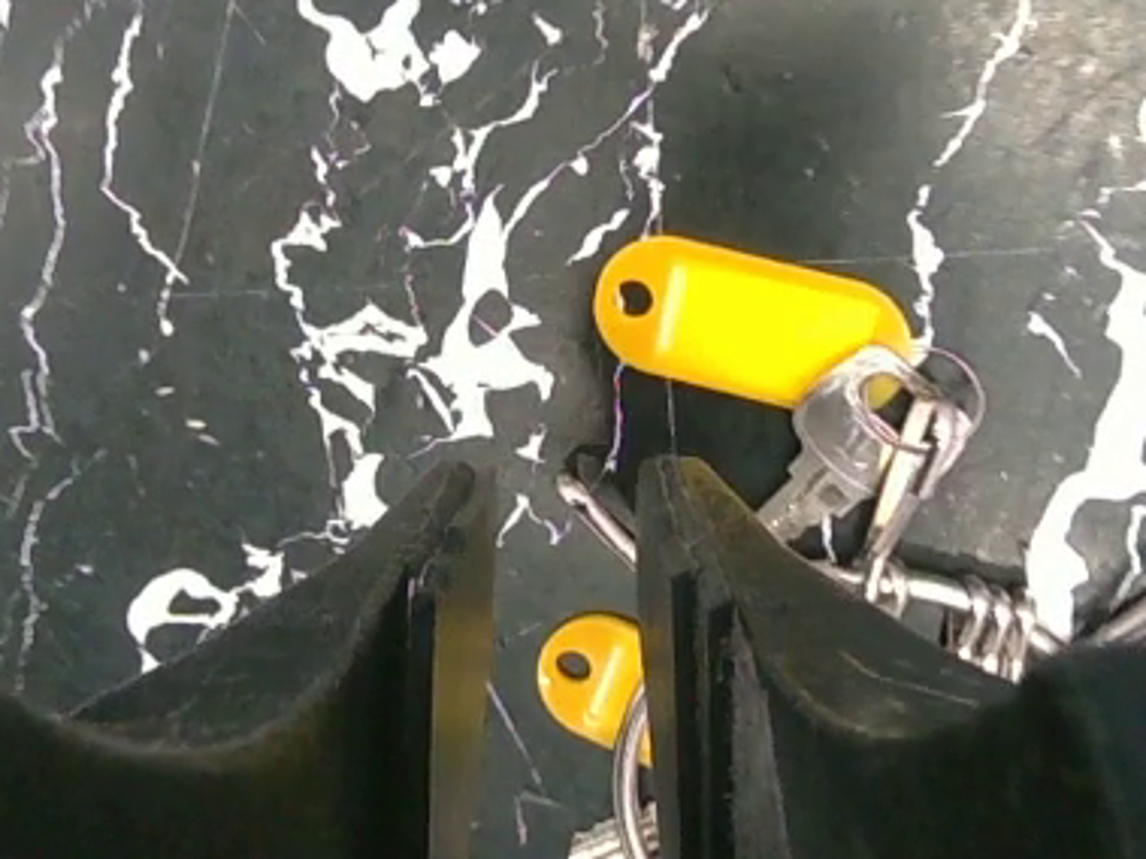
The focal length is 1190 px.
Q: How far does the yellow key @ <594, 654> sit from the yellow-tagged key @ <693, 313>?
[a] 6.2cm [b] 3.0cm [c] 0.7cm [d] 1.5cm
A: [a]
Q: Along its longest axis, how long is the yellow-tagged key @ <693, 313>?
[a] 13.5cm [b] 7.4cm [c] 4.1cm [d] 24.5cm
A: [c]
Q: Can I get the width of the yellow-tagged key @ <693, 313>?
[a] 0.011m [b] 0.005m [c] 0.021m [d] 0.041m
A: [c]
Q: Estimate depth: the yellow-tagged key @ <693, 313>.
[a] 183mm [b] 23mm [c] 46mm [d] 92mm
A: [a]
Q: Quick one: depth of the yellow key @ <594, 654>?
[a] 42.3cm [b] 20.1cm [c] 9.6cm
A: [b]
